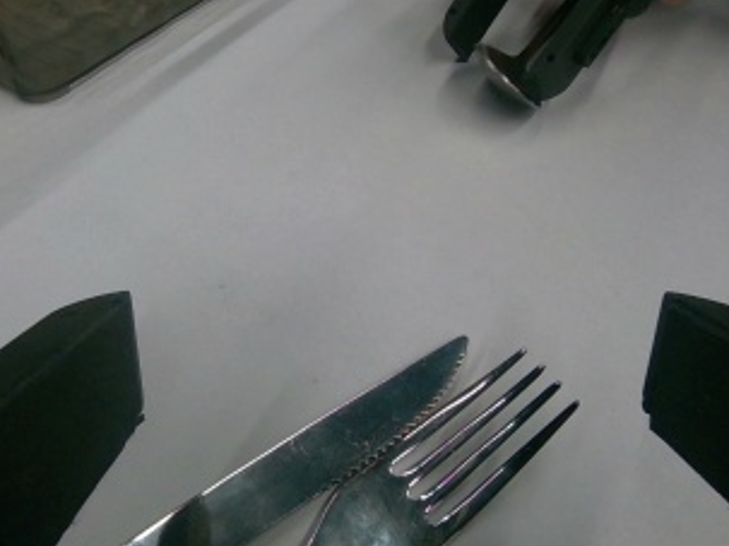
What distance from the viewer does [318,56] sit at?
22.6 cm

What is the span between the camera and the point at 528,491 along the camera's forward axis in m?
0.13

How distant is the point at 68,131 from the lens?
18.0 centimetres

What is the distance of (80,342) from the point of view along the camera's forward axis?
73 millimetres

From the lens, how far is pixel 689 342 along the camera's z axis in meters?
0.07

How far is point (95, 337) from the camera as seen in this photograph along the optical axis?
0.250ft

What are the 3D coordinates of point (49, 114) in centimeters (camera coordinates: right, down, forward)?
(-11.5, -5.8, 18.4)

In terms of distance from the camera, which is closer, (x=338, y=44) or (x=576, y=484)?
(x=576, y=484)

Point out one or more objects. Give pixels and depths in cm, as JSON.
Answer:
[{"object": "steel knife", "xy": [340, 448], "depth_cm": 12.3}]

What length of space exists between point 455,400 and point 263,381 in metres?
0.05

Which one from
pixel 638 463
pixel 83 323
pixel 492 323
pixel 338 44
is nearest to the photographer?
pixel 83 323

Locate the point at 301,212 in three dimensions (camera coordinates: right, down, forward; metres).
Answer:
(-0.021, -0.020, 0.170)

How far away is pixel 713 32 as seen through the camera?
28.1 cm

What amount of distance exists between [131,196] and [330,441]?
4.04 inches

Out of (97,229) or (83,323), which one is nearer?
(83,323)

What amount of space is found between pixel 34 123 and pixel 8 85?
20 mm

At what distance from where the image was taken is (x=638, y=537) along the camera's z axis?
0.404 feet

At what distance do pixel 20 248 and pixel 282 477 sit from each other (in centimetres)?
10.3
